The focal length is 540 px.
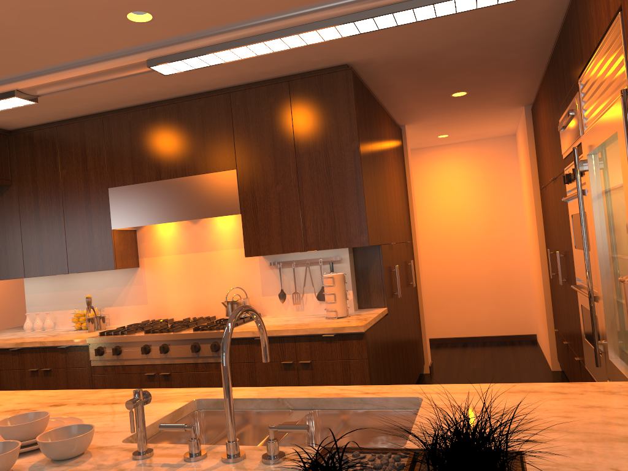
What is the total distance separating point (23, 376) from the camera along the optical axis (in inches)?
156

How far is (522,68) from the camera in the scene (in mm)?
4100

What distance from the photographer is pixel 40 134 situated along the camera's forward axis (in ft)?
14.2

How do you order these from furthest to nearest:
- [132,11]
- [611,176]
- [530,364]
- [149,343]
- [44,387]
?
[530,364] → [44,387] → [149,343] → [132,11] → [611,176]

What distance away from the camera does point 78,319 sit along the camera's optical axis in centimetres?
435

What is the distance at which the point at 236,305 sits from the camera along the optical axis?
3.90 m

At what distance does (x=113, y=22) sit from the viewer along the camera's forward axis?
2.69 m

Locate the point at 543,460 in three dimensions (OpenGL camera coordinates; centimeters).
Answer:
(46, -45, -109)

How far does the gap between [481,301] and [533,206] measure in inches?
76.9

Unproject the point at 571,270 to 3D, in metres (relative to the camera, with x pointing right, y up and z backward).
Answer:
(1.78, -0.24, -3.75)

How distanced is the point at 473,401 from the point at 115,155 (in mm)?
3421

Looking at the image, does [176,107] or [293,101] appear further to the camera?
[176,107]

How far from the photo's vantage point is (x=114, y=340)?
12.1 feet

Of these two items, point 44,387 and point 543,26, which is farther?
point 44,387

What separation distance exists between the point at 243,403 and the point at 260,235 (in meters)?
2.05

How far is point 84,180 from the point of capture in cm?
421

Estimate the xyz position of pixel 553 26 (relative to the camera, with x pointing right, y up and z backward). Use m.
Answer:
(1.45, 1.27, -3.30)

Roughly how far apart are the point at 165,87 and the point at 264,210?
3.57 feet

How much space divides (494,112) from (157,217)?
11.5 ft

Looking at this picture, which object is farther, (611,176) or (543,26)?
(543,26)

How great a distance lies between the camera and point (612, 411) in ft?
4.39

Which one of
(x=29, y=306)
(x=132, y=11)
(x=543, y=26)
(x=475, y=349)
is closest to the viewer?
(x=132, y=11)

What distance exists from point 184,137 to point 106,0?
5.00 ft
